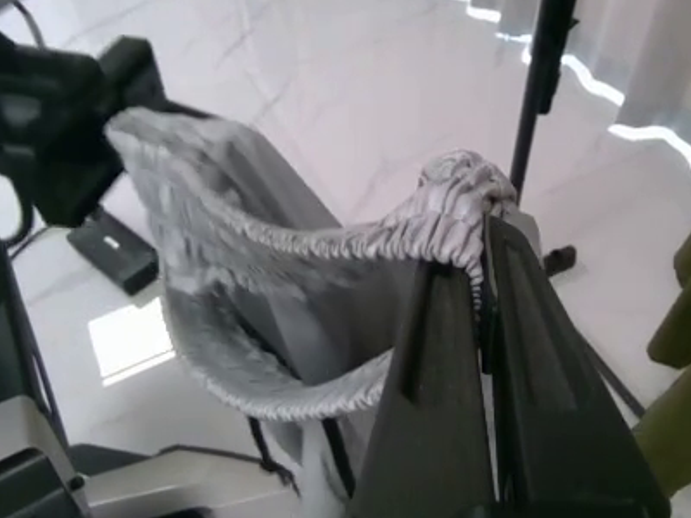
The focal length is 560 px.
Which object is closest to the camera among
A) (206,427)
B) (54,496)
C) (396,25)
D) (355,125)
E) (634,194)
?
(54,496)

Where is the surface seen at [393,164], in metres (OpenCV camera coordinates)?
(0.118, -0.228, 1.352)

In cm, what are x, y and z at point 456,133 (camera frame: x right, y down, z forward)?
(28.6, -32.1, 140.4)

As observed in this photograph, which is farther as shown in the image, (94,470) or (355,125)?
(355,125)

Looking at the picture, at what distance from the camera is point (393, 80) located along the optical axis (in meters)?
1.57

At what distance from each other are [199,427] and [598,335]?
29.36 inches

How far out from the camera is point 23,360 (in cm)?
50.3

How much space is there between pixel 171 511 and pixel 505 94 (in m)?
1.28

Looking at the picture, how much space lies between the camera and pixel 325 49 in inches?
67.34

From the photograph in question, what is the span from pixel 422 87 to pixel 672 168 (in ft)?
2.27

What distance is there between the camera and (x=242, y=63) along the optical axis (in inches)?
67.20

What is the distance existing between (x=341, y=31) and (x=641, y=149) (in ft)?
3.23

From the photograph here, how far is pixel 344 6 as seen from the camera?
1872 mm

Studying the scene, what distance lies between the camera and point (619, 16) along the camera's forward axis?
4.249 ft

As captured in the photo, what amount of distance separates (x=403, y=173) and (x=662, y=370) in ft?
2.32

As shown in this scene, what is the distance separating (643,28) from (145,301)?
1282 millimetres

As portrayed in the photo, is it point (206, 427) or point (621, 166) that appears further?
point (621, 166)

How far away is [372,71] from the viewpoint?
1.61 m

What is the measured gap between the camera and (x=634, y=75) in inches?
49.88

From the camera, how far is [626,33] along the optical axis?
1.30 metres

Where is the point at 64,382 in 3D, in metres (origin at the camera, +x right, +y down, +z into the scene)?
(-0.521, 0.232, 1.133)

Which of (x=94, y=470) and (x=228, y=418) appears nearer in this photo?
(x=94, y=470)

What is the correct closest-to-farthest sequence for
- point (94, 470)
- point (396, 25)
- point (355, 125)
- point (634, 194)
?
point (94, 470), point (634, 194), point (355, 125), point (396, 25)
